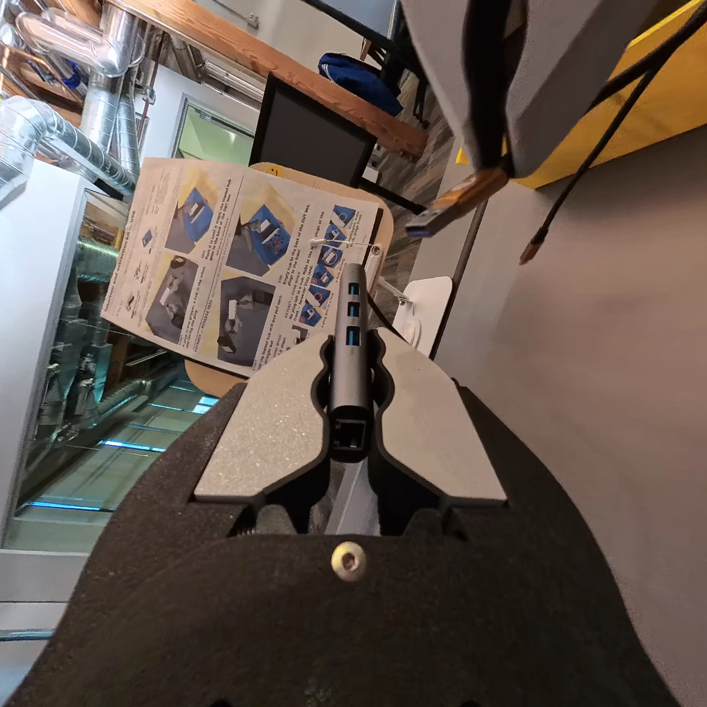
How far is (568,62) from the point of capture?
0.216 ft

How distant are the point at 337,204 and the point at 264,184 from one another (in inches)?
4.19

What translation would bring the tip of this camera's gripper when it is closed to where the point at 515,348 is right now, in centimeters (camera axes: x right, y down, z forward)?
(17.3, 0.3, 17.1)

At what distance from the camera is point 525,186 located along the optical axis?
13.74 inches

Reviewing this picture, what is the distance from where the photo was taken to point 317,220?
0.414 metres

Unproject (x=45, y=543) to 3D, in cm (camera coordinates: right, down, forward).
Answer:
(-261.3, 161.1, 251.3)

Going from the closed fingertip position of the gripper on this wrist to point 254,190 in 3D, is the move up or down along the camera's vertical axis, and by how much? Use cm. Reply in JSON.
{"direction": "up", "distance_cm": 22.0}

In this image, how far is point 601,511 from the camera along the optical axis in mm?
208

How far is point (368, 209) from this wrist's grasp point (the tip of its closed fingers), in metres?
0.317

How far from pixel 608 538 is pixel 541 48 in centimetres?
26.9

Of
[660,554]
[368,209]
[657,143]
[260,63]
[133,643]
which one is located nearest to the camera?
[133,643]

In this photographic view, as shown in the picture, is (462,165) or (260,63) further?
(260,63)

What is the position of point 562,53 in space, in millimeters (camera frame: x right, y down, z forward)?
(45, -65, 64)

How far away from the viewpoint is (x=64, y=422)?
3309 millimetres

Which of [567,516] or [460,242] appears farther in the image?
[460,242]

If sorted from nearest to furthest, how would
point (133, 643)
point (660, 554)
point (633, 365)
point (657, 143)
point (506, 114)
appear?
point (133, 643) < point (506, 114) < point (660, 554) < point (633, 365) < point (657, 143)

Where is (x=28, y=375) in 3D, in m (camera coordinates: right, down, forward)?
(-2.395, 0.159, 2.189)

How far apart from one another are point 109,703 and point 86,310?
466.8 centimetres

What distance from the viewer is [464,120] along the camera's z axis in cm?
8.7

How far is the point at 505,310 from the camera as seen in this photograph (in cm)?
34.3

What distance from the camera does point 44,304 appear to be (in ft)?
7.067

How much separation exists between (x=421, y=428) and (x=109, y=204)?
3.329 meters

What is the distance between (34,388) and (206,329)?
2845 millimetres

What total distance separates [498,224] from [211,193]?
0.403 m

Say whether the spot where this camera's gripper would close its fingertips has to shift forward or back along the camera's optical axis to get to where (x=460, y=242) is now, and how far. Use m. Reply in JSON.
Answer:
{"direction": "forward", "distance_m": 0.325}

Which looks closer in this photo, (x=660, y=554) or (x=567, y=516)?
(x=567, y=516)

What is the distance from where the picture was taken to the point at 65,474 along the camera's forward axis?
3751mm
